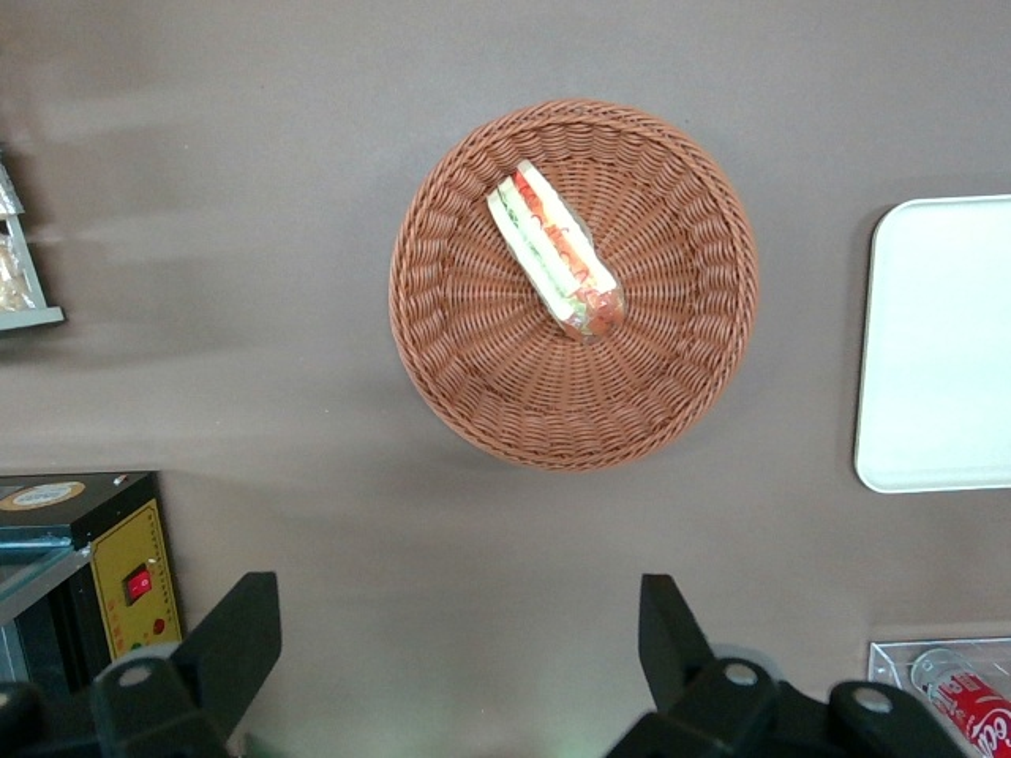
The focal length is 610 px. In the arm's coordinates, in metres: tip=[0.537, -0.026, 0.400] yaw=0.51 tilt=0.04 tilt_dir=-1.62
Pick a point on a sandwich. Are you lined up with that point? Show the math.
Sandwich: pixel (553, 255)
Going straight down, the gripper lands at: (501, 360)
Gap right in the image ≈ 0.040 m
Gap up in the image ≈ 0.090 m
Image right, in the arm's axes = (cos(yaw), sin(yaw)) = (cos(0.51), sin(0.51)) = (0.873, 0.488)
Image up, in the arm's axes = (-sin(yaw), cos(yaw)) = (-0.488, 0.873)
Move = gap right × image right + gap up × image up = 0.040 × (0.873, 0.488) + 0.090 × (-0.488, 0.873) = (-0.009, 0.098) m
Goal = tip + move = (0.537, -0.026) + (-0.009, 0.098) = (0.528, 0.072) m
Length of the move = √((-0.009)² + 0.098²) = 0.098 m
Lined up (within 0.02 m)? 0.098 ≥ 0.02, so no
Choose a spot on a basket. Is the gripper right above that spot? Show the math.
Basket: pixel (476, 381)
Going straight down, the gripper lands at: (501, 360)
Gap right in the image ≈ -0.023 m
Gap up in the image ≈ -0.018 m
Image right, in the arm's axes = (cos(yaw), sin(yaw)) = (cos(0.51), sin(0.51)) = (0.873, 0.488)
Image up, in the arm's axes = (-sin(yaw), cos(yaw)) = (-0.488, 0.873)
Move = gap right × image right + gap up × image up = -0.023 × (0.873, 0.488) + (-0.018) × (-0.488, 0.873) = (-0.011, -0.027) m
Goal = tip + move = (0.537, -0.026) + (-0.011, -0.027) = (0.526, -0.053) m
Length of the move = √((-0.011)² + (-0.027)²) = 0.029 m
Lined up (within 0.02 m)? 0.029 ≥ 0.02, so no
